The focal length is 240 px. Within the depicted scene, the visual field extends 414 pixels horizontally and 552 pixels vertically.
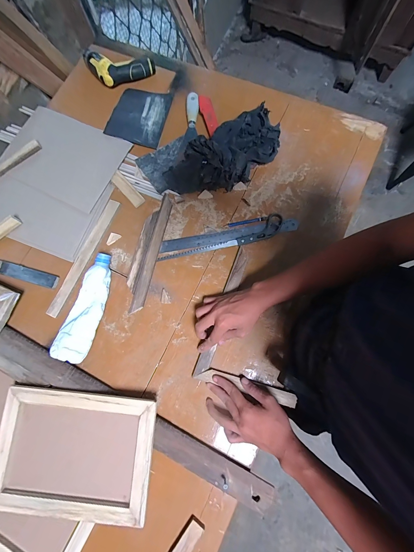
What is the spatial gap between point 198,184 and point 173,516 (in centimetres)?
67.8

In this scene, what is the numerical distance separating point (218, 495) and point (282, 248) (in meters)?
0.506

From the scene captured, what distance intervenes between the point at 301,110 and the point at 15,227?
756 mm

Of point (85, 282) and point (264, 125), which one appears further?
point (264, 125)

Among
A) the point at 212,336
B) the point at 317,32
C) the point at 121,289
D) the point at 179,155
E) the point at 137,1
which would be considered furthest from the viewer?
the point at 317,32

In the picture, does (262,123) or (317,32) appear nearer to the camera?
(262,123)

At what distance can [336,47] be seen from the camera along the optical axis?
1433 mm

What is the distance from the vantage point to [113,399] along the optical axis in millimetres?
464

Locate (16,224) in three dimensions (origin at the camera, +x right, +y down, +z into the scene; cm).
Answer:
(-44.5, -12.1, 56.1)

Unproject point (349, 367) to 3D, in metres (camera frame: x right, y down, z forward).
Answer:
(0.155, 0.099, 0.261)

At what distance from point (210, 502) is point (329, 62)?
86.67 inches

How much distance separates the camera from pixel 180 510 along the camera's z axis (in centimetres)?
46.2

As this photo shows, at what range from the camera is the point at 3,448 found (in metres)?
0.462

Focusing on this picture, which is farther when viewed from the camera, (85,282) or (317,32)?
(317,32)

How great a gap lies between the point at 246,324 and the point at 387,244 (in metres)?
0.255

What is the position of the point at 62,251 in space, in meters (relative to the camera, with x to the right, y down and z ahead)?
(-0.335, -0.056, 0.556)

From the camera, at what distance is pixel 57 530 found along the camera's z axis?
460 mm

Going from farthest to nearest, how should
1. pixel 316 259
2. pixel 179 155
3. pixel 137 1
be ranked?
pixel 137 1 → pixel 179 155 → pixel 316 259

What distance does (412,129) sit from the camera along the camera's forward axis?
1.450 m

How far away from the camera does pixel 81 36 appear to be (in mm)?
779

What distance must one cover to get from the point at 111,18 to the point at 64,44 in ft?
1.283

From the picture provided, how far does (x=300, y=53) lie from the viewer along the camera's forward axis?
154.1 centimetres

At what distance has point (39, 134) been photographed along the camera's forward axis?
1.966ft
